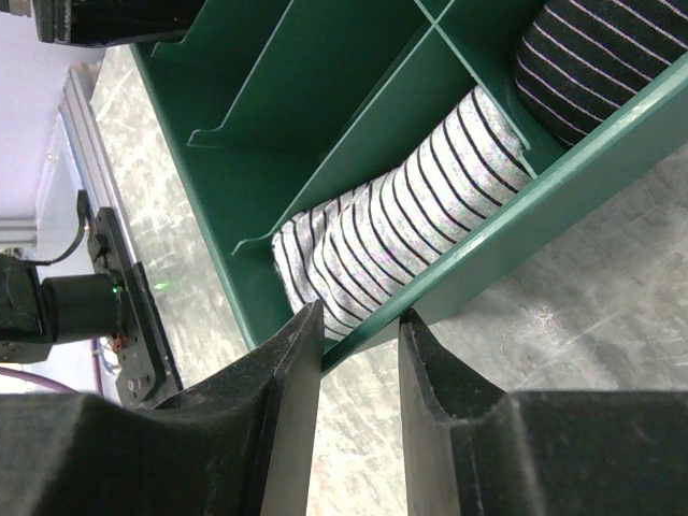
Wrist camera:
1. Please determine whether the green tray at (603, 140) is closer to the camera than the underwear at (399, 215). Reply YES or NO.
YES
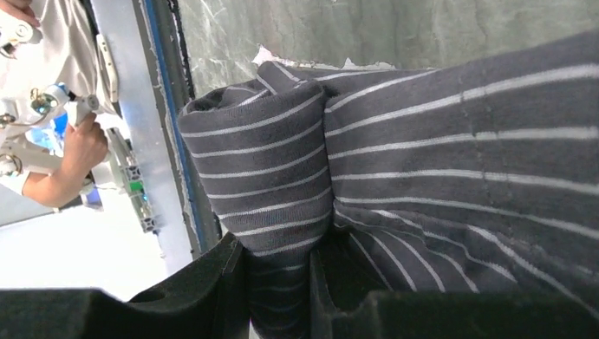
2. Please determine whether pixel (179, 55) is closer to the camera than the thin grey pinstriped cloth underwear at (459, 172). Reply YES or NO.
NO
